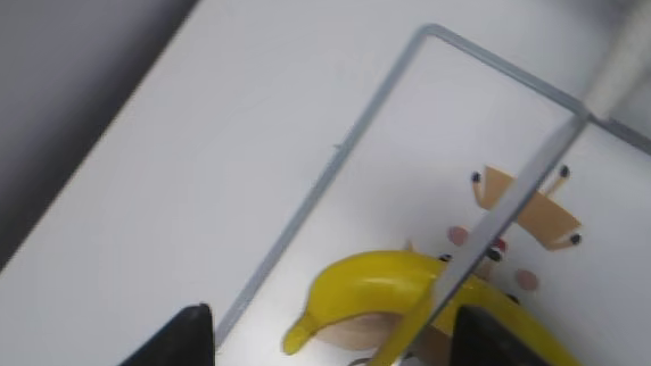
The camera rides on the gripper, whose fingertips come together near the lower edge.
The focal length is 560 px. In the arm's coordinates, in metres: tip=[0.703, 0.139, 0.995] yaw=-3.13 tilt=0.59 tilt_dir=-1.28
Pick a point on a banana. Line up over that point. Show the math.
Banana: pixel (387, 283)
Going straight down, the gripper lands at: (390, 332)
Error right in the picture ≈ 0.000 m
Error up in the picture ≈ 0.026 m
Picture right, in the arm's axes = (cos(yaw), sin(yaw)) = (cos(-3.13), sin(-3.13)) = (-1.000, -0.012)
Picture up, in the arm's axes = (-sin(yaw), cos(yaw)) = (0.012, -1.000)
Move = error right * picture right + error up * picture up = 0.000 * (-1.000, -0.012) + 0.026 * (0.012, -1.000) = (0.000, -0.026) m
Target = tip + move = (0.703, 0.139) + (0.000, -0.026) = (0.703, 0.113) m
Length of the move = sqrt(0.000^2 + (-0.026)^2) = 0.026 m
Lined up before moving (within 0.02 m)? 0.026 >= 0.02, so no
